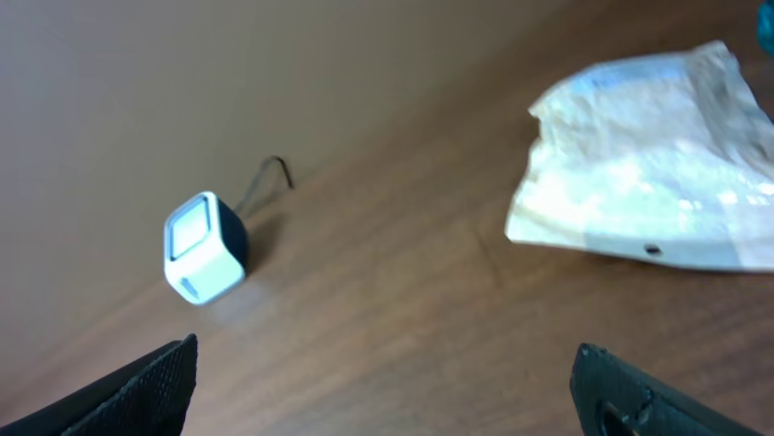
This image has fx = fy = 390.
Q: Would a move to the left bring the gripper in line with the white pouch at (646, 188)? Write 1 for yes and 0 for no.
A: 0
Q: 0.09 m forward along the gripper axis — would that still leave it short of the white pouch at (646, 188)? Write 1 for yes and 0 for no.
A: 1
